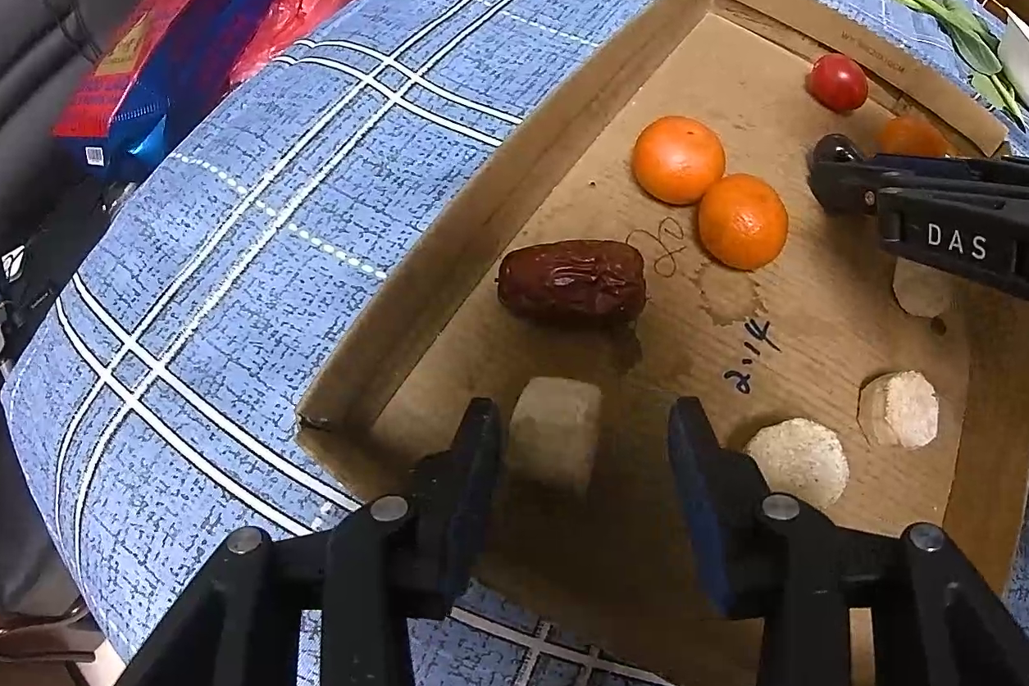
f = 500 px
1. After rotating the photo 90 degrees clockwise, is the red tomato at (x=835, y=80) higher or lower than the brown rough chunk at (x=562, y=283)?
lower
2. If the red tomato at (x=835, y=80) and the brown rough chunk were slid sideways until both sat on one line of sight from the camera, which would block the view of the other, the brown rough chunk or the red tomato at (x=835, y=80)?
the brown rough chunk
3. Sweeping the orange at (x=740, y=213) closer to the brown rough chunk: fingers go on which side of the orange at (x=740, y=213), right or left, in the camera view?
right
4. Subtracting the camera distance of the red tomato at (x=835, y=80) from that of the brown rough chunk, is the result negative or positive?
negative
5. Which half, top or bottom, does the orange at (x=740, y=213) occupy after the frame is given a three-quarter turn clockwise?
top
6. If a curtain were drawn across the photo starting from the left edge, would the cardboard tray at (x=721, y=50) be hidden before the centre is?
no
